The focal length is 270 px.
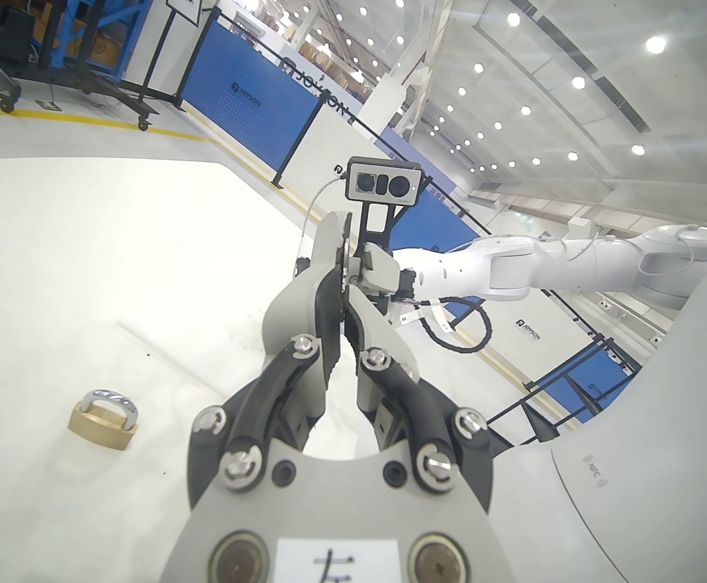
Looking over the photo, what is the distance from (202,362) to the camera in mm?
298

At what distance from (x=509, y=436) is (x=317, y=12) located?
7.26m

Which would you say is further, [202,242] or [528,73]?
[528,73]

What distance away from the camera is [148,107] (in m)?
2.26

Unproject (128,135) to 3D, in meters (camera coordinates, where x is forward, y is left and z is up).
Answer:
(1.914, 1.661, 1.212)

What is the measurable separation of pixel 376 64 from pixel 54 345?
7.21m

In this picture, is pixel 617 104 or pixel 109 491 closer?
pixel 109 491

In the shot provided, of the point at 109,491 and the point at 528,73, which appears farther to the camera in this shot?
the point at 528,73

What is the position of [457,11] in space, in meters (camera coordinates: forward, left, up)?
(3.581, -1.678, 4.185)

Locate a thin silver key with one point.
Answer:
[344,260]

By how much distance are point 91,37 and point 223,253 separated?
8.552 feet

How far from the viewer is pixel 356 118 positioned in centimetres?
297.2

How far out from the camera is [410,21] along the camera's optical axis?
14.345 ft

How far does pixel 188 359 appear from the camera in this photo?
289 mm

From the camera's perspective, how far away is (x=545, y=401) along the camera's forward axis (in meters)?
4.05

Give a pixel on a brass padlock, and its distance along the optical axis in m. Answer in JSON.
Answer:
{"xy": [103, 422], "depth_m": 0.180}

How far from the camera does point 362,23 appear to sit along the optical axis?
4852 mm

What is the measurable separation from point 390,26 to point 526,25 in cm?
277.0

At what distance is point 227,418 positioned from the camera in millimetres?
75
